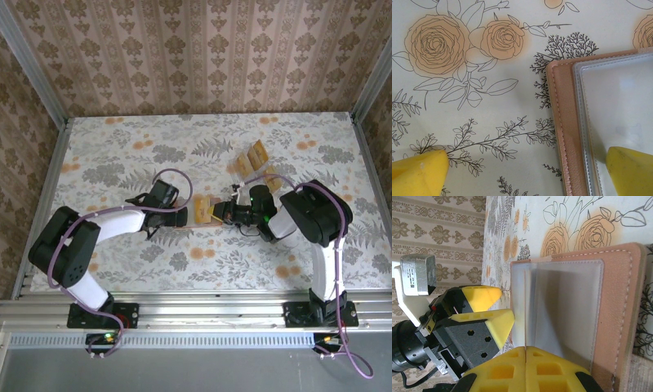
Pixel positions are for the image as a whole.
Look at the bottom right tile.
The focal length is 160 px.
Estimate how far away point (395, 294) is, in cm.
58.2
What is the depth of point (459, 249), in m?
0.631
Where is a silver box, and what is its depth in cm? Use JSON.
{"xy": [417, 274], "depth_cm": 16.2}
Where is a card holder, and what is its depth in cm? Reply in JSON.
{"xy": [620, 319], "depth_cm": 6.2}
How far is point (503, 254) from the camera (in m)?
0.282
